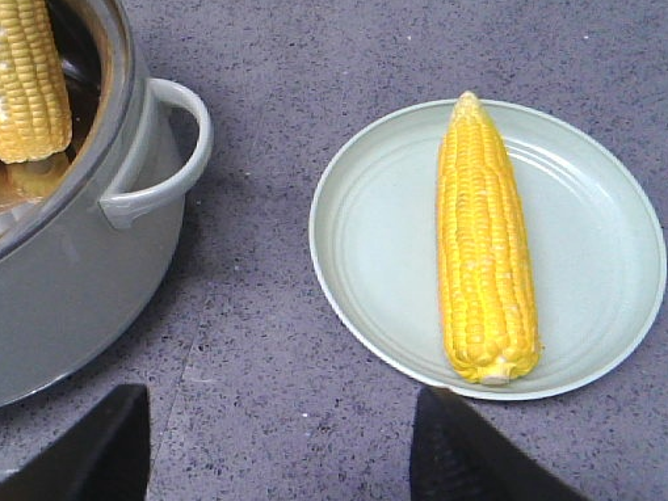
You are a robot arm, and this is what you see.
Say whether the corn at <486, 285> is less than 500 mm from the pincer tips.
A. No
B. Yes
B
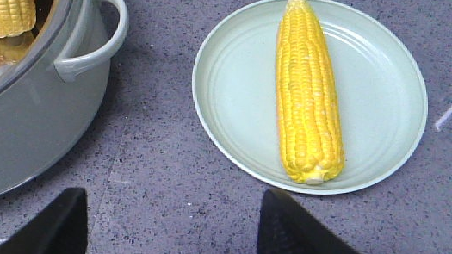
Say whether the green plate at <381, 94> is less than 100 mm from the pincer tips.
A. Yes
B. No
B
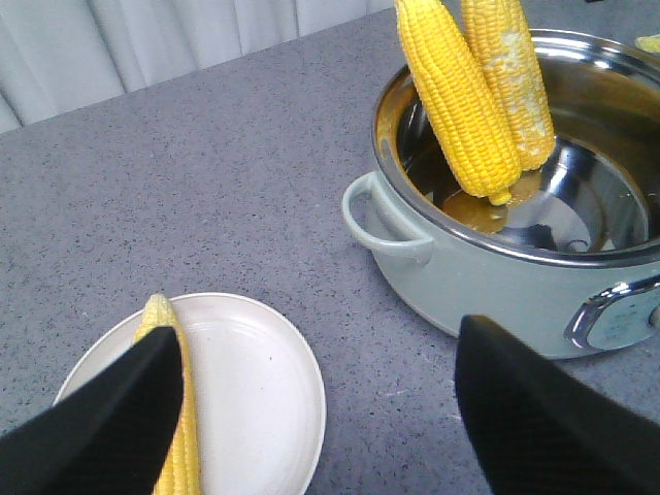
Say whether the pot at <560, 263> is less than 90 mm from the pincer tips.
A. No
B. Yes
A
